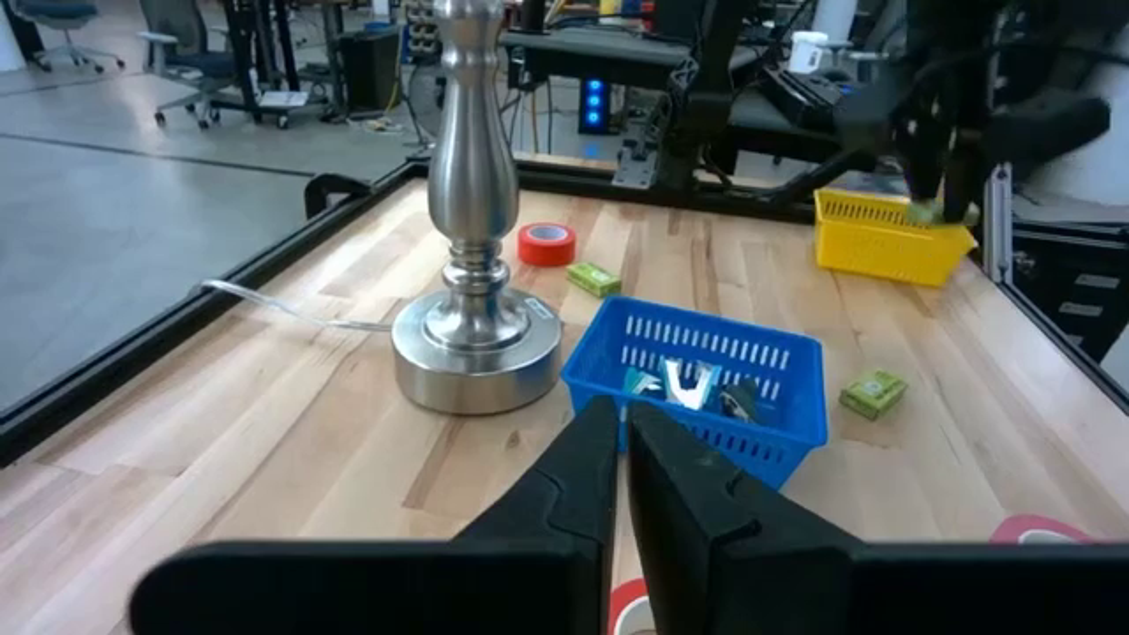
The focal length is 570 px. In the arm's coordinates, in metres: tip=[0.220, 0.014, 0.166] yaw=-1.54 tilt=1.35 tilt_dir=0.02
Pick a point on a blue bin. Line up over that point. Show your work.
Blue bin: pixel (641, 332)
Where the gripper would land: below the image
Gap right in the image ≈ 0.051 m
Gap up in the image ≈ 0.276 m
Image right, in the arm's axes = (cos(yaw), sin(yaw)) = (cos(-1.54), sin(-1.54)) = (0.031, -1.000)
Image up, in the arm's axes = (-sin(yaw), cos(yaw)) = (1.000, 0.031)
Move = gap right · image right + gap up · image up = 0.051 · (0.031, -1.000) + 0.276 · (1.000, 0.031) = (0.278, -0.042) m
Goal = tip + move = (0.220, 0.014) + (0.278, -0.042) = (0.498, -0.028) m
Distance to move = √(0.278² + (-0.042)²) = 0.281 m
Lined up before the move (within 0.02 m)? 0.281 ≥ 0.02, so no
